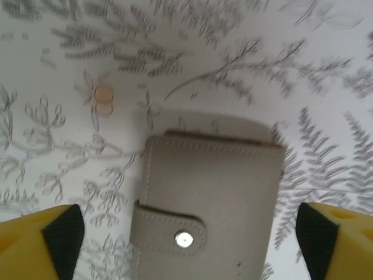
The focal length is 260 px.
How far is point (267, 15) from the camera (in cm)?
14.7
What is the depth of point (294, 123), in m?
0.158
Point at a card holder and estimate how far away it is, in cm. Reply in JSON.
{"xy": [212, 193], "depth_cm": 13.3}
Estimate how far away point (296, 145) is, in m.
0.160
